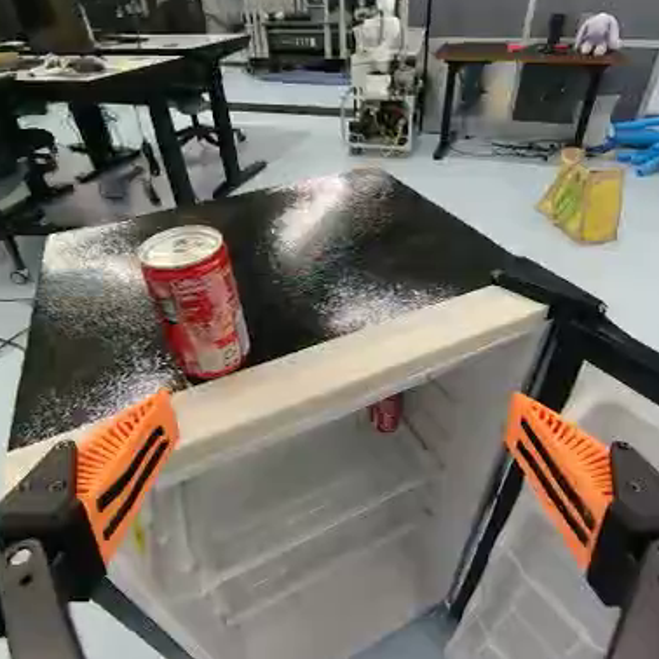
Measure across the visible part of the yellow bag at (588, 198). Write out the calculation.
Actual span ≈ 38.0 cm
Endpoints: (553, 183), (620, 213)
Span in pixels = √((620 − 553)² + (213 − 183)²) = 73 px
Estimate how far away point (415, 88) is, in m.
2.927
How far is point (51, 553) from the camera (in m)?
0.107
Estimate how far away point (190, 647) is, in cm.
45.3
